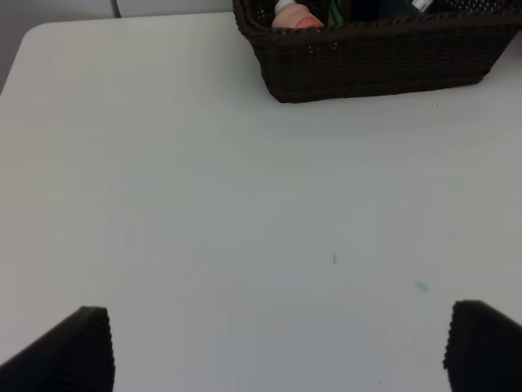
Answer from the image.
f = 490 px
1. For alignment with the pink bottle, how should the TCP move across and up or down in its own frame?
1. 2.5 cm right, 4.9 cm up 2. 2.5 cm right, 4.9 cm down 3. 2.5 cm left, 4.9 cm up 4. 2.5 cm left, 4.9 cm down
1. 2.5 cm right, 4.9 cm up
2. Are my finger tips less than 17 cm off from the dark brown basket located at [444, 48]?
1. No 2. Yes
1. No
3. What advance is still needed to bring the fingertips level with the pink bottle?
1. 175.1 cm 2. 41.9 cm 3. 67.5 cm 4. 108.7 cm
2. 41.9 cm
